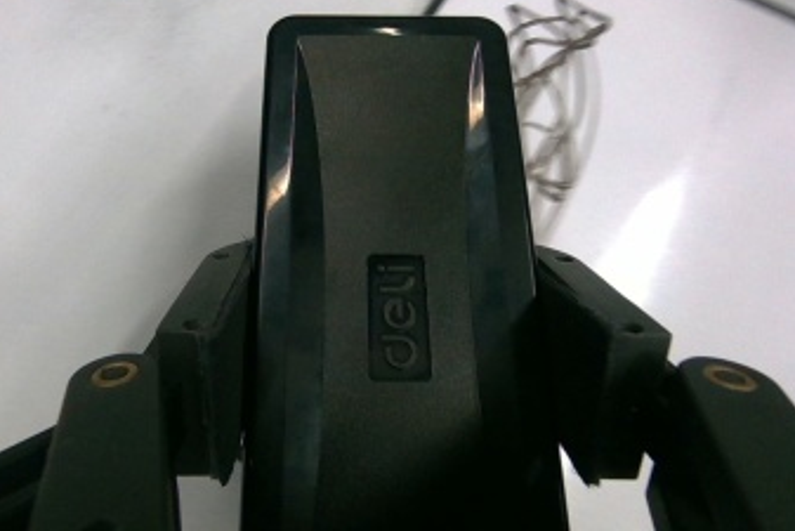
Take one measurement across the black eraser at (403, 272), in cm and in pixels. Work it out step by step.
Physical size: about 4.2 cm
Edge pixels: (258, 272), (531, 272)
Size in the image = 531 - 258 = 273 px
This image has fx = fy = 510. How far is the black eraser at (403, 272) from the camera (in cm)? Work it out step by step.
Depth = focal length * physical size / size in the image = 510 * 4.2 / 273 = 7.8 cm
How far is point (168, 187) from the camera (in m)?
0.147
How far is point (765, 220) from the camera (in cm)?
14.7
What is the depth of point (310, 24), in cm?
9.2
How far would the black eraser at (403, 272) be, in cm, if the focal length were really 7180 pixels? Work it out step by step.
Depth = focal length * physical size / size in the image = 7180 * 4.2 / 273 = 110.5 cm
